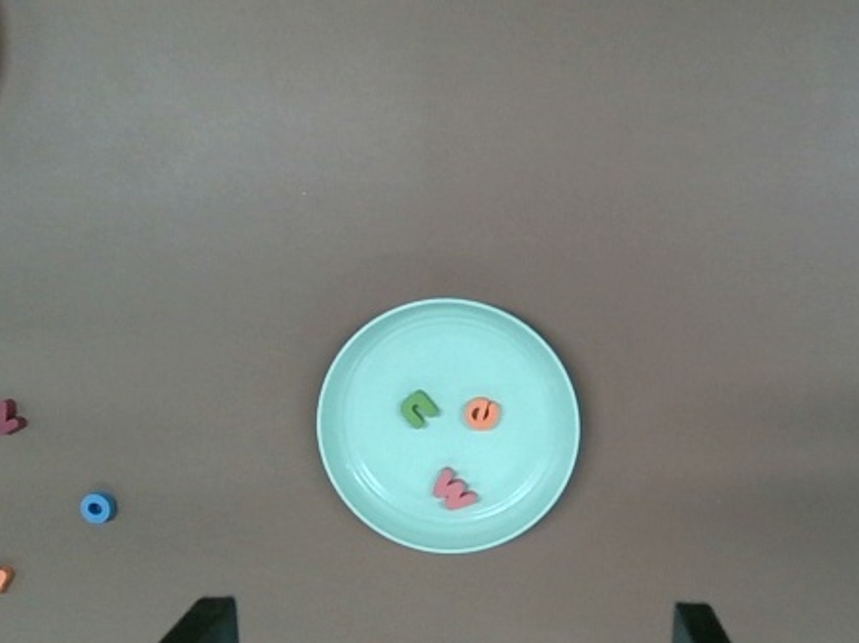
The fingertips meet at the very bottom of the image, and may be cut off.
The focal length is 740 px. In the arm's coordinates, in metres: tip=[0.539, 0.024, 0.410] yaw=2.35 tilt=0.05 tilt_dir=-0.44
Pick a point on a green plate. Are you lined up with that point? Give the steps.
Green plate: at (516, 357)
Spot straight below the gripper: (516, 357)
Error right in the picture ≈ 0.000 m
Error up in the picture ≈ 0.000 m
Picture right, in the arm's axes = (cos(yaw), sin(yaw)) = (cos(2.35), sin(2.35)) = (-0.703, 0.711)
Picture up, in the arm's axes = (-sin(yaw), cos(yaw)) = (-0.711, -0.703)
Move = error right × picture right + error up × picture up = 0.000 × (-0.703, 0.711) + 0.000 × (-0.711, -0.703) = (0.000, 0.000) m
Target = tip + move = (0.539, 0.024) + (0.000, 0.000) = (0.539, 0.024) m
Distance to move = √(0.000² + 0.000²) = 0.000 m
Lined up (within 0.02 m)? 0.000 < 0.02, so yes
